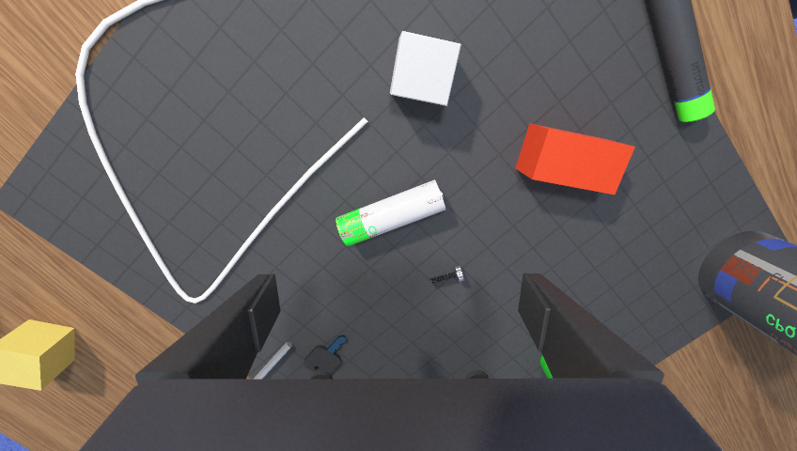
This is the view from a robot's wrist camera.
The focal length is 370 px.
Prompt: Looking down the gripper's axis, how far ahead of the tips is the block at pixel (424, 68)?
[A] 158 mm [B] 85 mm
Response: B

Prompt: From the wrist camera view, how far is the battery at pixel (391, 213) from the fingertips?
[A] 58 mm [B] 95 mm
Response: B

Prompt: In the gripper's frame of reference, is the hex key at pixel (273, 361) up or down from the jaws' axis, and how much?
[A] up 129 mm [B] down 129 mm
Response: B

